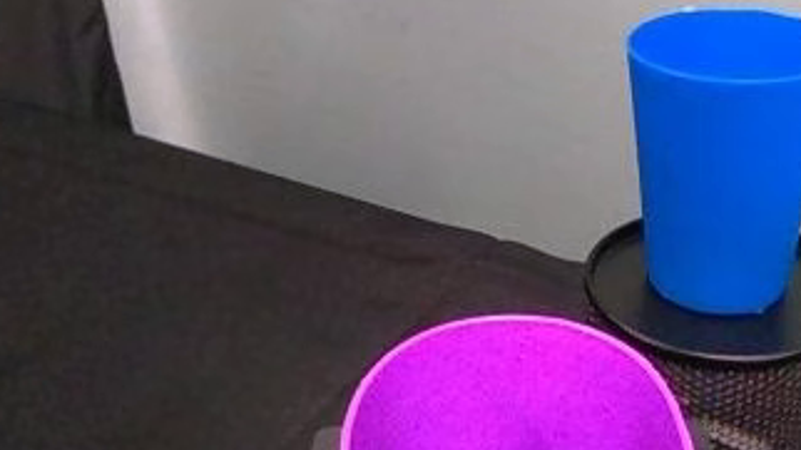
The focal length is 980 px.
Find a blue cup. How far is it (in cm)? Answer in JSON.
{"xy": [735, 85], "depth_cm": 26.1}
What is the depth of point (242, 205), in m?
0.571
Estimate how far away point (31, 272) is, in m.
0.519
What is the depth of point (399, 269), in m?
0.503
